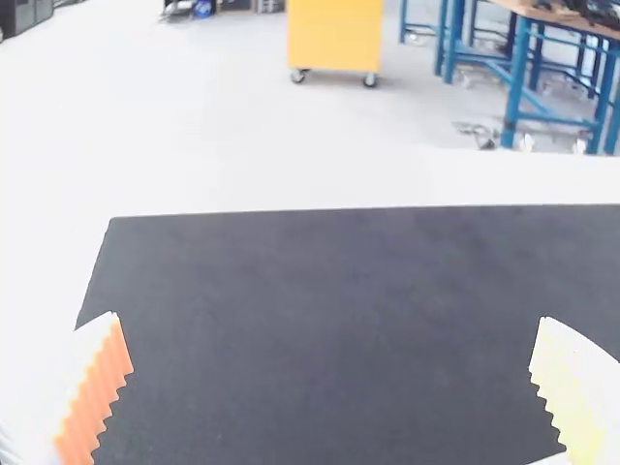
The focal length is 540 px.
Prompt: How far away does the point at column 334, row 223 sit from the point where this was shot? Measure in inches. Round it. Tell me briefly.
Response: The point at column 334, row 223 sits 31 inches from the camera.

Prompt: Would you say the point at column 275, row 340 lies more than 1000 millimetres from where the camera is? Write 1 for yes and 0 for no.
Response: 0

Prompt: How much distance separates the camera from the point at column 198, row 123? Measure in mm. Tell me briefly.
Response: The camera sees the point at column 198, row 123 at a depth of 3172 millimetres.

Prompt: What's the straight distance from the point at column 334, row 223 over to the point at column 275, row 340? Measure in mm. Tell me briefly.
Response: Straight-line distance, the point at column 334, row 223 to the point at column 275, row 340: 258 millimetres.

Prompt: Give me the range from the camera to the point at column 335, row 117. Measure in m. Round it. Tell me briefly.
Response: Along the camera's viewing axis, the point at column 335, row 117 is 3.38 metres out.

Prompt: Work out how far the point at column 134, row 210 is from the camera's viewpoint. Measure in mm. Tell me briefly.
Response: The point at column 134, row 210 appears at a camera distance of 792 millimetres.

